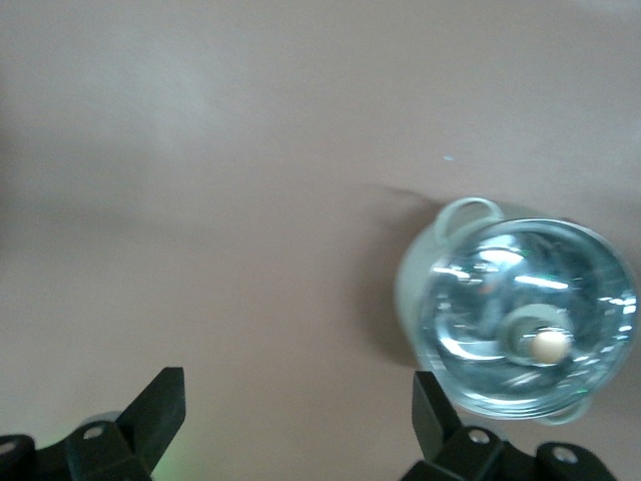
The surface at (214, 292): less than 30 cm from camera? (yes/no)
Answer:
no
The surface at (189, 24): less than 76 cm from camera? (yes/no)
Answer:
yes
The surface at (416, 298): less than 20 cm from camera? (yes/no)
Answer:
no
